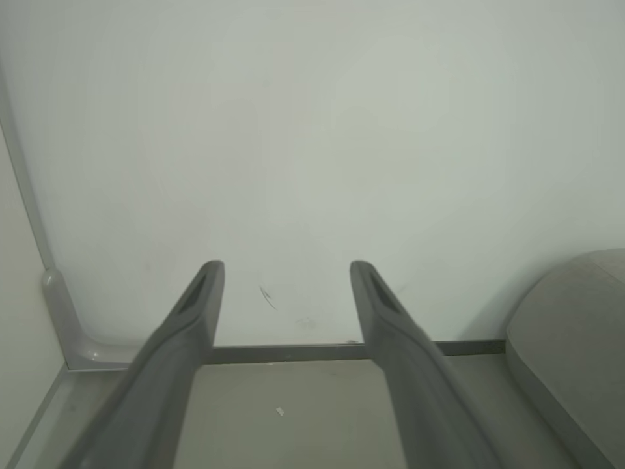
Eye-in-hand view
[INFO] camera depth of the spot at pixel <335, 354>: 69.6 centimetres
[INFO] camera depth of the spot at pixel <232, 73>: 39.9 centimetres
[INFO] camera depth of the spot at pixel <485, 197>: 55.1 centimetres
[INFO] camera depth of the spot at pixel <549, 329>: 58.2 centimetres
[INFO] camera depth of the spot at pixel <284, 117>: 43.7 centimetres
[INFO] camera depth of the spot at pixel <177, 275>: 53.4 centimetres
